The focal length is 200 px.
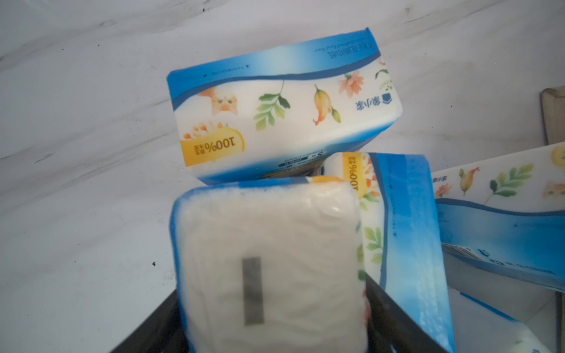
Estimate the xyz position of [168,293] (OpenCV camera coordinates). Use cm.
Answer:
(-10.0, 10.1, 17.7)

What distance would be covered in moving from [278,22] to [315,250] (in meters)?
0.244

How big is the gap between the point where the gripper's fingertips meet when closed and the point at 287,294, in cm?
3.5

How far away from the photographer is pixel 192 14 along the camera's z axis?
218 millimetres

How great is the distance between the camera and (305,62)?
12.1 centimetres

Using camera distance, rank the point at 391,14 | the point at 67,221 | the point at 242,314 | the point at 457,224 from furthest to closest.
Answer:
the point at 391,14
the point at 67,221
the point at 457,224
the point at 242,314

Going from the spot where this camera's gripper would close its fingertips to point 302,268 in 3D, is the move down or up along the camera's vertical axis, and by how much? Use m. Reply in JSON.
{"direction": "up", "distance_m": 0.021}

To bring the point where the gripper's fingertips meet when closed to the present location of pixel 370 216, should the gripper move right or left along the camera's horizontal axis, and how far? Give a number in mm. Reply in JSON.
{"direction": "right", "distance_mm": 50}

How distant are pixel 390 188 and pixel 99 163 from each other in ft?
0.807

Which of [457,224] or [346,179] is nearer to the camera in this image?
[346,179]

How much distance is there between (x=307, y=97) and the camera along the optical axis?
11.5 cm

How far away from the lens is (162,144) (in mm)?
195

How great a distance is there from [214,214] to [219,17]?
0.238 m

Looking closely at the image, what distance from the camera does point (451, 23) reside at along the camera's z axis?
0.244m

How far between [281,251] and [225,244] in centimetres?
1.8

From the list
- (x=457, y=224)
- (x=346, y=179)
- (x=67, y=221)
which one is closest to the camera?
(x=346, y=179)

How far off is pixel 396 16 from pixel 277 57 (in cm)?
21.6

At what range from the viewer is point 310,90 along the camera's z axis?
0.116 m

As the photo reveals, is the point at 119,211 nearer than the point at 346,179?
No

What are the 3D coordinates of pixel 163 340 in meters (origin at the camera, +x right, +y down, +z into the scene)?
(-0.038, 0.051, 0.064)

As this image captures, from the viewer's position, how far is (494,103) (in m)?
0.233

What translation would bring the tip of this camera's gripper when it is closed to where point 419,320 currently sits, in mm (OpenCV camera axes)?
(73, 22, 9)

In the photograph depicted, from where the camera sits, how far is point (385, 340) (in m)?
0.070

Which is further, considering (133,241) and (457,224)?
(133,241)

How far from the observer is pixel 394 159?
0.382 feet

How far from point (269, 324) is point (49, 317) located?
0.229m

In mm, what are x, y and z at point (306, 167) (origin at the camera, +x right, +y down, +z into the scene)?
(19, -3, 143)
